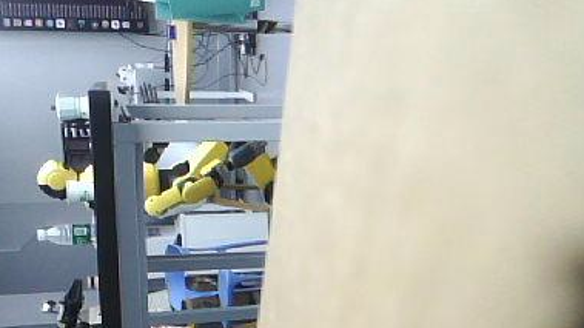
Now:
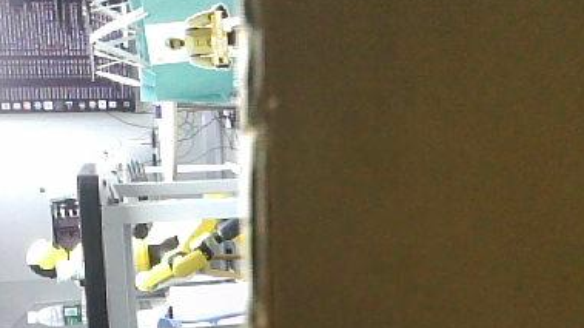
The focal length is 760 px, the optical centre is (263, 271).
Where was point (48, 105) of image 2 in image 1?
[60, 23]
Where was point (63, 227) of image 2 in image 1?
[74, 149]
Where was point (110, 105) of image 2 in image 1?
[123, 25]
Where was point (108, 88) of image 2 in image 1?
[122, 7]
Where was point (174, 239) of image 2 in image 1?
[185, 164]
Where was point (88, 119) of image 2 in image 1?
[101, 39]
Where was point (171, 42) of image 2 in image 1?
out of view
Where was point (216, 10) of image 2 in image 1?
out of view
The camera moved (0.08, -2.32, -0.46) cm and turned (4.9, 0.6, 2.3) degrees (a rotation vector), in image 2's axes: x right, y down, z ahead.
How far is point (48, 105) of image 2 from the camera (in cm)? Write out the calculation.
Same point in image 1: (60, 23)
Lens distortion: small
Corrected for the turn = (60, 23) rotated by (-4.9, -0.6, -2.3) degrees = (48, 101)
Disparity in y = 101 - 105 = -4 px, too small to triangulate
Depth: about 593.7 cm
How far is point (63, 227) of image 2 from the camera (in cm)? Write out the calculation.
Same point in image 1: (74, 149)
Lens distortion: small
Corrected for the turn = (74, 149) rotated by (-4.9, -0.6, -2.3) degrees = (64, 222)
Disparity in y = 222 - 227 = -5 px, too small to triangulate
Depth: about 365.7 cm
